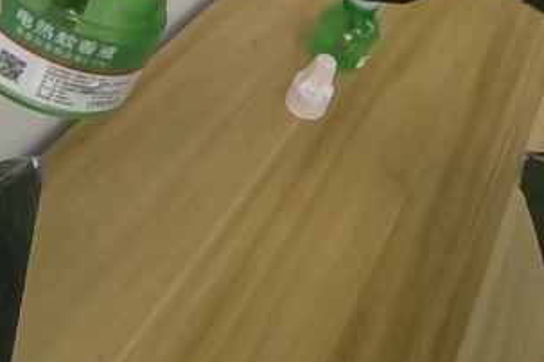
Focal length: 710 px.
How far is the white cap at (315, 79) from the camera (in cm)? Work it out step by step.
Physical size ≈ 4.2 cm
Opposite edges: (299, 117), (326, 55)
Size in the image = sqrt((326 - 299)^2 + (117 - 55)^2) = 68 px
Depth = focal length * physical size / size in the image = 710 * 4.2 / 68 = 43.9 cm
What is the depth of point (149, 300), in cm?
34.0
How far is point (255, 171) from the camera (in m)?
0.407
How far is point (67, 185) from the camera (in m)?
0.375
